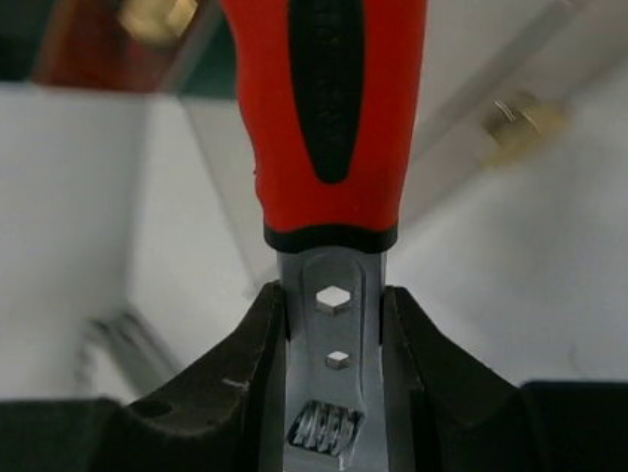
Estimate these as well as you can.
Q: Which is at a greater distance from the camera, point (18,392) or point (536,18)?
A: point (18,392)
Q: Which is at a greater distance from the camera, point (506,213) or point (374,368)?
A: point (506,213)
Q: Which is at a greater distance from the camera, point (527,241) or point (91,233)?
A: point (91,233)
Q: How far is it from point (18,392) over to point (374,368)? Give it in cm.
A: around 73.5 centimeters
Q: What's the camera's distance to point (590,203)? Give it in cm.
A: around 24.2 centimeters
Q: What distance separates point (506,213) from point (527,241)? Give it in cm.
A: around 1.7 centimeters
